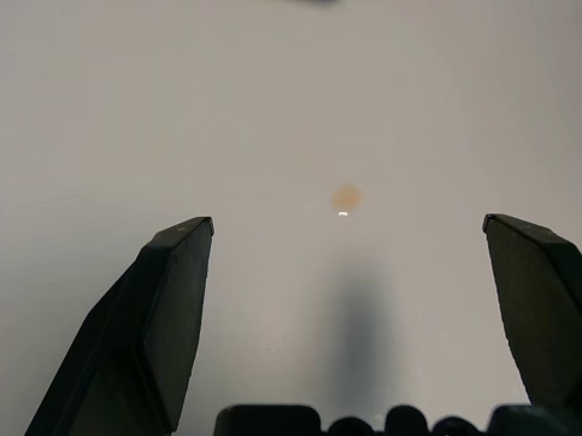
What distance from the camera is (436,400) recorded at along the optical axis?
0.528ft

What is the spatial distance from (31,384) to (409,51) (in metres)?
0.217

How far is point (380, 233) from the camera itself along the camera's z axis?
0.189 m

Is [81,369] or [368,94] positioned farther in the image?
[368,94]

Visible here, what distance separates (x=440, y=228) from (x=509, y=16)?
155 mm

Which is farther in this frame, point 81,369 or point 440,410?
point 440,410

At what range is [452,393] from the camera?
0.163m

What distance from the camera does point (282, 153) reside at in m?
0.200

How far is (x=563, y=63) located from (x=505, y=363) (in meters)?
0.177

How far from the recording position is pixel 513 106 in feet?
0.765

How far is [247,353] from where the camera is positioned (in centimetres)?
16.1

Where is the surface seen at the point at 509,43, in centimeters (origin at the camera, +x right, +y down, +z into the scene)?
(12.0, -9.6, 25.5)

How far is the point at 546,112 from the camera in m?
0.234

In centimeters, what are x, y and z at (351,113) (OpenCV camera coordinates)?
(2.8, -4.8, 21.6)

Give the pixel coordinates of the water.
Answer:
(344,199)

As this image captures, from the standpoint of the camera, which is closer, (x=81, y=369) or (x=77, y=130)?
(x=81, y=369)

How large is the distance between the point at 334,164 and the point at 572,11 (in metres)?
0.197

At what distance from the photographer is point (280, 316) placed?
6.61 inches
